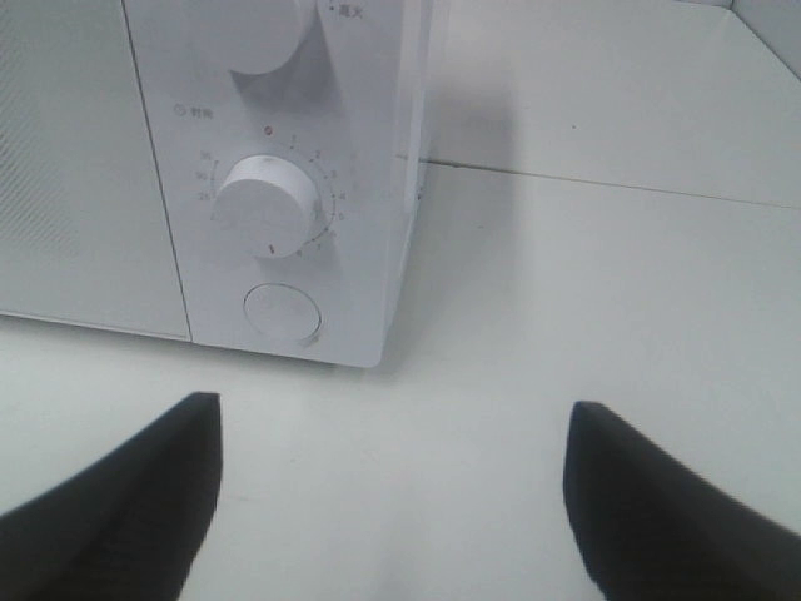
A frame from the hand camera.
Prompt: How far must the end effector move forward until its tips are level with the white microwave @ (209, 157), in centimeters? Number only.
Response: 14.7

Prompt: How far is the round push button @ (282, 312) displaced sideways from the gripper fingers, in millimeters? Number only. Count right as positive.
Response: -55

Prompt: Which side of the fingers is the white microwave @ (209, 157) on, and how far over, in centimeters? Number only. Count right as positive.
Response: -7.5

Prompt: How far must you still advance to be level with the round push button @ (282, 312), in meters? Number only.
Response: 0.166

